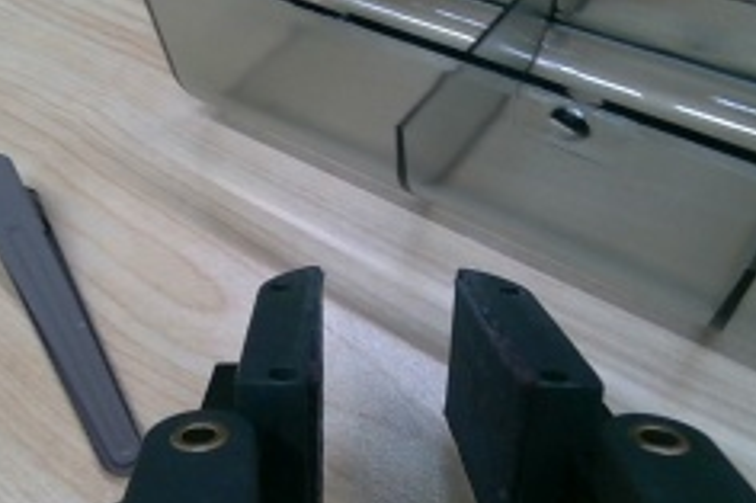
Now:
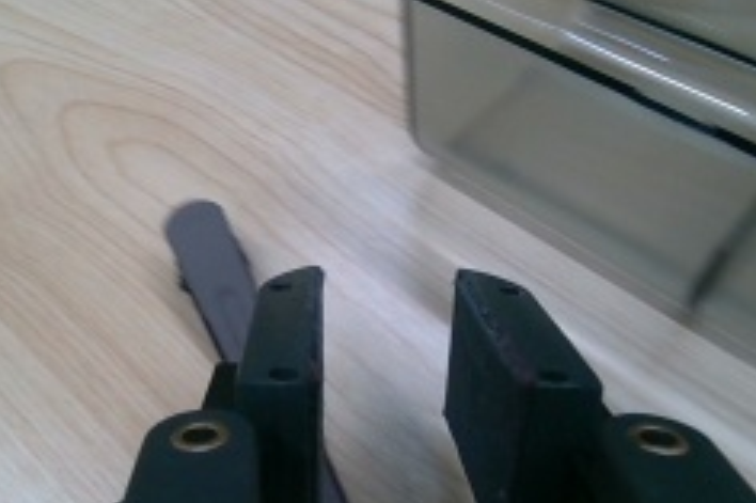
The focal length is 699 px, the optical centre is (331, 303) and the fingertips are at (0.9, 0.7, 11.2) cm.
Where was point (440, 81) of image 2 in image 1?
[196, 30]
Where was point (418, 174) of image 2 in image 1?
[202, 122]
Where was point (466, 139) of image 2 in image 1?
[243, 87]
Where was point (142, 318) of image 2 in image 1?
out of view
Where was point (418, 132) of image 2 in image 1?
[180, 78]
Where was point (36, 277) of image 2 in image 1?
out of view
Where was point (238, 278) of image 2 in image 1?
[27, 218]
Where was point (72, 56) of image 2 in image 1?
out of view
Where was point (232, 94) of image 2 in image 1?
[40, 74]
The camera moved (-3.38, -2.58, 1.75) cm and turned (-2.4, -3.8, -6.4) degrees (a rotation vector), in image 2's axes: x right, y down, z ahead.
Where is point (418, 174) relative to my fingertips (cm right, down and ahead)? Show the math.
In image 1: (202, 122)
Lens distortion: small
With the camera's turn undone = (202, 122) rotated by (2.4, 3.8, 6.4) degrees = (271, 81)
Disparity in x = 271 - 418 = -147 px
Pixels from centre = 271 - 331 = -60 px
Depth = (focal length * move right - pixels from centre * move ahead) / disparity = (699 * (-3.38) - (-60) * 1.75) / (-147) = (-2362.62 - (-105)) / (-147) = -2257.62 / (-147) = 15.4 cm
Right of the camera = (x - centre x) * depth / focal length = (418 - 331) * 15.4 / 699 = 1.9 cm
Down from the camera = (y - centre y) * depth / focal length = (174 - 303) * 15.4 / 699 = -2.8 cm
Offset = (right, down, depth) - fingertips = (1.9, -2.8, 15.4) - (0.9, 0.7, 11.2) = (1.0, -3.5, 4.2) cm
Between the fingers? no
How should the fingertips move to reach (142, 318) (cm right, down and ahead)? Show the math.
In image 1: out of view, so can't triangulate
Estimated depth: about 13.8 cm
Right of the camera = (x - centre x) * depth / focal length = (142 - 331) * 13.8 / 699 = -3.7 cm
Down from the camera = (y - centre y) * depth / focal length = (318 - 303) * 13.8 / 699 = 0.3 cm
Offset = (right, down, depth) - fingertips = (-3.7, 0.3, 13.8) - (0.9, 0.7, 11.2) = (-4.6, -0.4, 2.6) cm
Between the fingers? no
